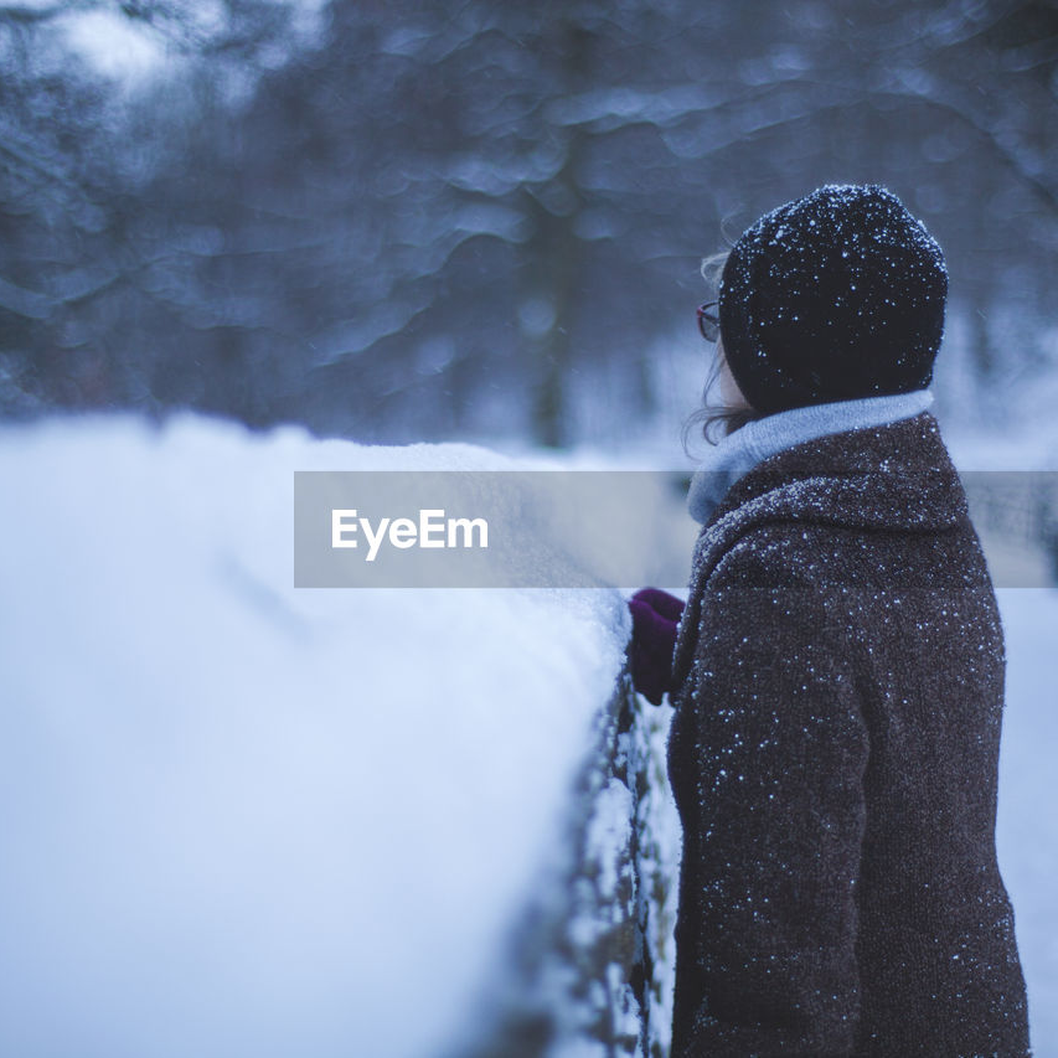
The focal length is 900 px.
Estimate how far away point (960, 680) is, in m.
0.805
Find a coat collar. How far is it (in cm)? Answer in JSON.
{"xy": [831, 497], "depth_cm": 76.7}
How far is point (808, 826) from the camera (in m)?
0.706
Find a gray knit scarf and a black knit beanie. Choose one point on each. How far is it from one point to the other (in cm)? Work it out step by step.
Gray knit scarf: pixel (791, 437), depth ≈ 83.6 cm
Black knit beanie: pixel (832, 300), depth ≈ 81.9 cm
Offset in the image plane ≈ 12.7 cm
Depth offset = 83.6 − 81.9 = 1.7 cm
Total distance = √(offset in the image plane² + depth offset²) = √(12.7² + 1.7²) = 12.8 cm
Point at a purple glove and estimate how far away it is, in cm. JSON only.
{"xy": [653, 640], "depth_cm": 101.5}
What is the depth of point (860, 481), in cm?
78.2
